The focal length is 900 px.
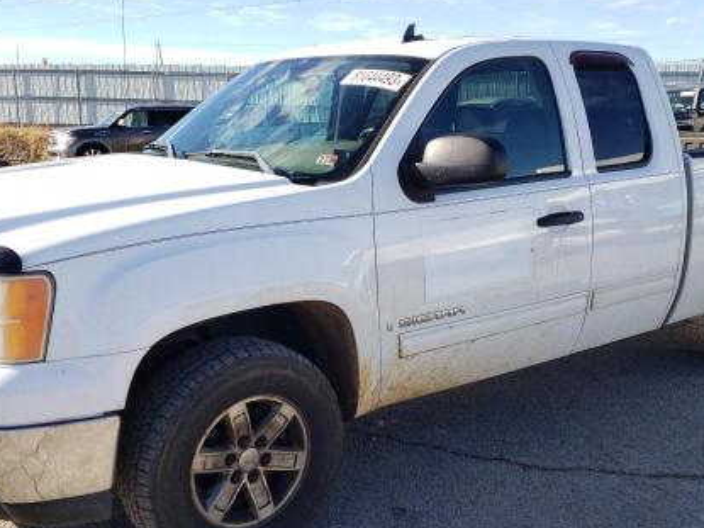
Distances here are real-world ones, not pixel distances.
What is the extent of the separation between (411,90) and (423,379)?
46.5 inches

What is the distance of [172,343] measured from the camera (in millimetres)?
3144

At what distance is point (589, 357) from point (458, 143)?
2.95 m

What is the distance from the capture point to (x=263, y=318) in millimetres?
3523

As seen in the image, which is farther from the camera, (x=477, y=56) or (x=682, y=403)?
(x=682, y=403)

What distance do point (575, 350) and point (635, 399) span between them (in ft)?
3.14

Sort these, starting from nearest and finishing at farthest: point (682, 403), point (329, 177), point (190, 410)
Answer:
point (190, 410) < point (329, 177) < point (682, 403)

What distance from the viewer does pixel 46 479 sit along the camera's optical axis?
8.99 ft

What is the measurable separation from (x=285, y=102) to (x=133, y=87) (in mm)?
30841

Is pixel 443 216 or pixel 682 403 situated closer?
pixel 443 216

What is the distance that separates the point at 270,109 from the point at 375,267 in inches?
43.7

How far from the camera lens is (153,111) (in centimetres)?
2284

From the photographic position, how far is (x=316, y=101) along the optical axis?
156 inches

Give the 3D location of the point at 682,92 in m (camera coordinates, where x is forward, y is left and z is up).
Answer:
(26.26, -9.48, 4.90)

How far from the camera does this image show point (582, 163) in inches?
164

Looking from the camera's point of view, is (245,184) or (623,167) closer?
(245,184)

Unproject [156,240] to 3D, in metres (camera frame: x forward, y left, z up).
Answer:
(2.86, 0.62, 0.07)

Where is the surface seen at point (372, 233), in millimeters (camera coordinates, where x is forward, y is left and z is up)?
(3392, -76, 114)

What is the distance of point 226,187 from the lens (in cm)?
327

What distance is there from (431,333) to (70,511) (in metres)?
1.55

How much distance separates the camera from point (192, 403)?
291cm

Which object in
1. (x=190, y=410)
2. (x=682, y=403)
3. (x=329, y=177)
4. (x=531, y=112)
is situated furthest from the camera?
(x=682, y=403)

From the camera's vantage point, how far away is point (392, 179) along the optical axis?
11.4 ft
